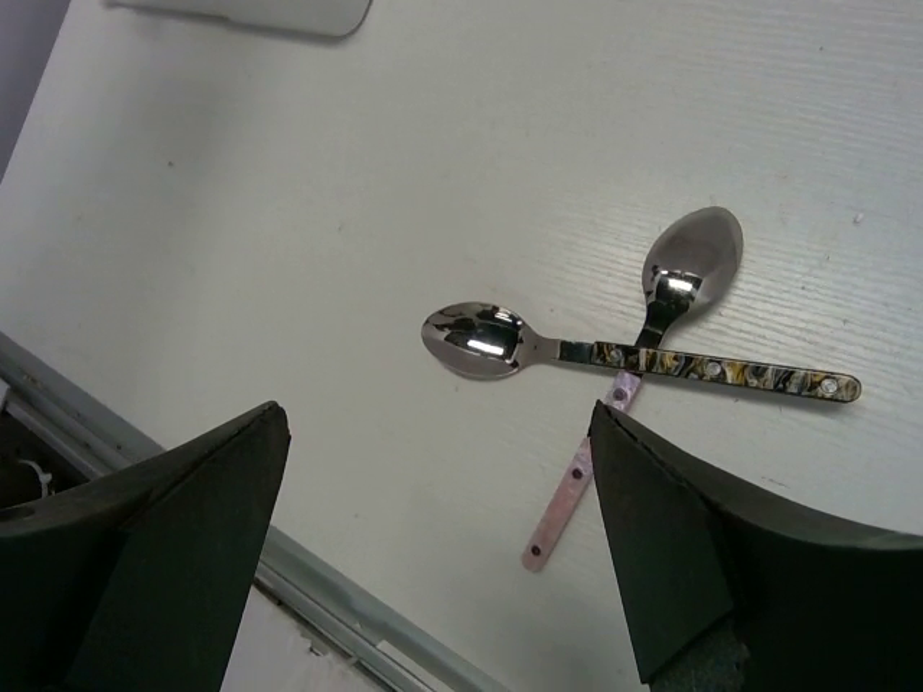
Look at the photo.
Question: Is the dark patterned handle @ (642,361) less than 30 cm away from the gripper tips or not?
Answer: Yes

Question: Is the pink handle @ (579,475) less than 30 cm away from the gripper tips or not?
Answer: Yes

